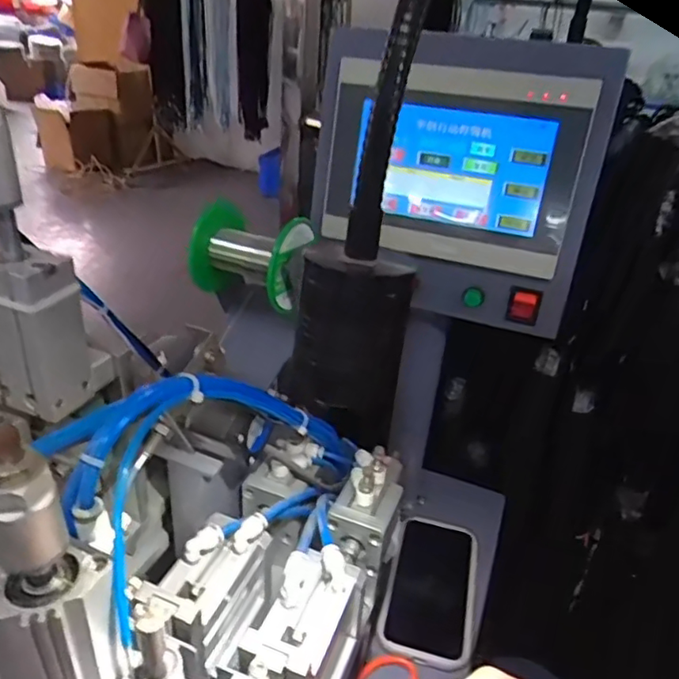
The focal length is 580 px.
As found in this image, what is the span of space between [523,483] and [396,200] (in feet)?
1.372

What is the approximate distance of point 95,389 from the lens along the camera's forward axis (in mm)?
348

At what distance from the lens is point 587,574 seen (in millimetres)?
842

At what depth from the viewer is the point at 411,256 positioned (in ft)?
1.596

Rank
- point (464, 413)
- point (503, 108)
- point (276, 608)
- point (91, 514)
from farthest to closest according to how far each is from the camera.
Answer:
point (464, 413) > point (503, 108) > point (276, 608) > point (91, 514)

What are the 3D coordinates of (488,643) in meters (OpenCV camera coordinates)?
(0.227, 0.464, 0.886)

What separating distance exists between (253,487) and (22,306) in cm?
22.9

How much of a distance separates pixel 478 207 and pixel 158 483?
13.17 inches

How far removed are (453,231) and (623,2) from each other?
888 millimetres

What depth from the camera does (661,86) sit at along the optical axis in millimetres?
1956

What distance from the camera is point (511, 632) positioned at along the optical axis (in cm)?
87.6

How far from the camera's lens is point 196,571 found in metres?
0.378

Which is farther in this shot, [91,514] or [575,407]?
[575,407]

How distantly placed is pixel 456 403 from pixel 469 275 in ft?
0.902

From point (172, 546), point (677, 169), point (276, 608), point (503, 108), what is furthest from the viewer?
point (677, 169)

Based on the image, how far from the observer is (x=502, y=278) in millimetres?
467

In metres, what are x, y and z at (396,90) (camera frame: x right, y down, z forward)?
(0.018, -0.078, 0.183)

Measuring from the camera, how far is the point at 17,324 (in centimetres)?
30.3

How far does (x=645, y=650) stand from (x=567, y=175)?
2.407 ft

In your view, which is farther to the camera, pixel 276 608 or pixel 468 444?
pixel 468 444

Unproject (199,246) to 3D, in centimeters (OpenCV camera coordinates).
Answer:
(-10.4, -6.9, 43.1)

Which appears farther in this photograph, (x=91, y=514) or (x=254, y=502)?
(x=254, y=502)

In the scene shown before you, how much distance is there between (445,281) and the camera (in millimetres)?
489
